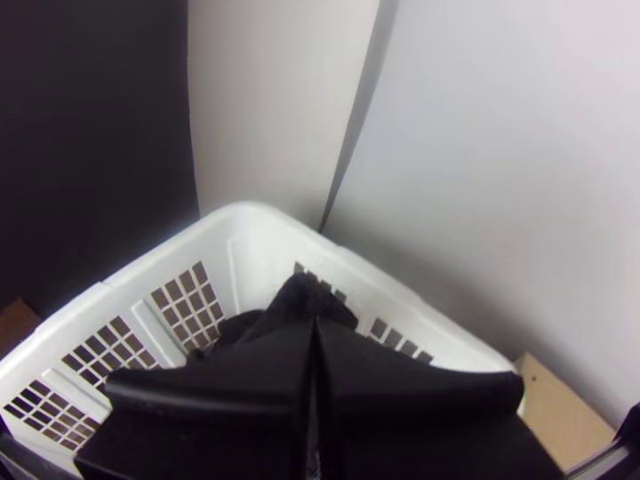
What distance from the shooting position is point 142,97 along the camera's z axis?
68.2 centimetres

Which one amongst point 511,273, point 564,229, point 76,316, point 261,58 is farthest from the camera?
point 261,58

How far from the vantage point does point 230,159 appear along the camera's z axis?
2.658 feet

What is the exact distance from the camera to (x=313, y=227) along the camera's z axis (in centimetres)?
68.7

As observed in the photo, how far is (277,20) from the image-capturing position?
18.68 inches

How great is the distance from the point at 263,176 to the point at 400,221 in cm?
37.5

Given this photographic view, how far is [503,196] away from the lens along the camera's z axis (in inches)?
14.48

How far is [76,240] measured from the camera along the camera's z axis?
2.362 feet

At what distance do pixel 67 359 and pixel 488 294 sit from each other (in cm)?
61.4

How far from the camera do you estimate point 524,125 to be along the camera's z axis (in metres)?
0.303

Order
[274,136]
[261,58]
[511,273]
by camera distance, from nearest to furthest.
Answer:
[511,273], [261,58], [274,136]

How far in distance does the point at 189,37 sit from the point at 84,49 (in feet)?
1.046

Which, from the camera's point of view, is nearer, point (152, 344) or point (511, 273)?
point (152, 344)

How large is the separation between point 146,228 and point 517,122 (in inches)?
43.42

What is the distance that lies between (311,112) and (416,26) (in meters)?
0.260

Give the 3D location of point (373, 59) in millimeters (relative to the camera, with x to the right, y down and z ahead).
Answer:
(83, -275, 403)

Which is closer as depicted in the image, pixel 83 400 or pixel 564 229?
pixel 83 400

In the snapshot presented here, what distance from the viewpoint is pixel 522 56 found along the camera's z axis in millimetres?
260

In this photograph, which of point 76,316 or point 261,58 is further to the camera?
point 261,58

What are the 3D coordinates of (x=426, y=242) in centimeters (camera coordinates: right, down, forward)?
(17.9, 0.3, 49.5)

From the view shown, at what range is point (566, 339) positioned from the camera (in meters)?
0.361

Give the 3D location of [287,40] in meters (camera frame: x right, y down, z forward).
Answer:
(-0.059, -0.376, 0.488)

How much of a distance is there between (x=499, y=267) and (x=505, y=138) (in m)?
0.196
